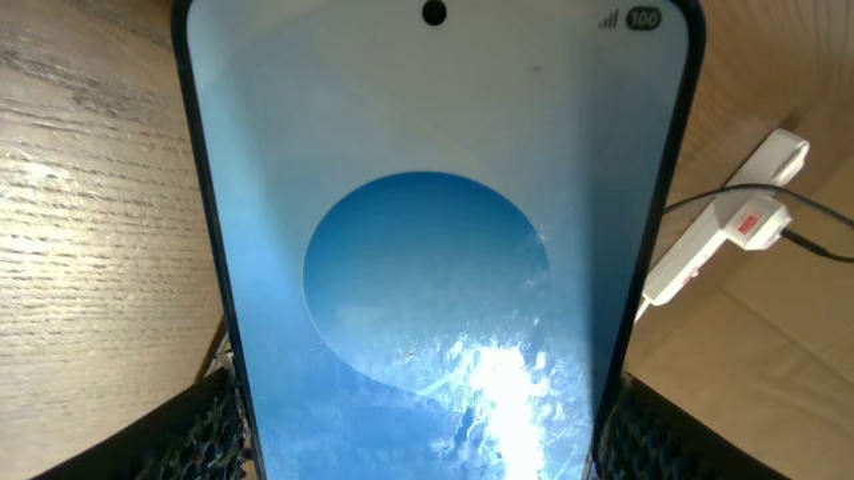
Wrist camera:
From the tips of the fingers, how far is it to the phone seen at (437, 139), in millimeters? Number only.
58
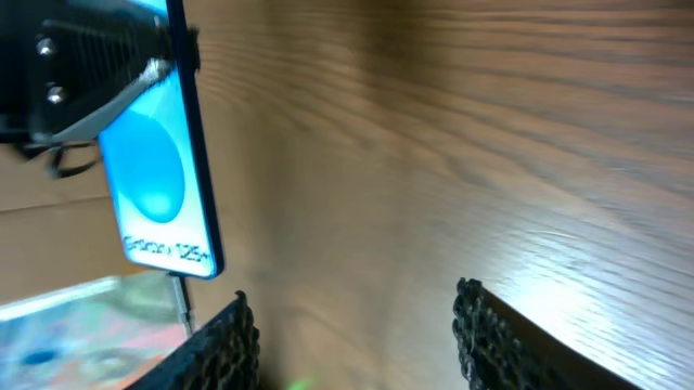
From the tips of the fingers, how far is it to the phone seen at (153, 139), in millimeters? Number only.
126
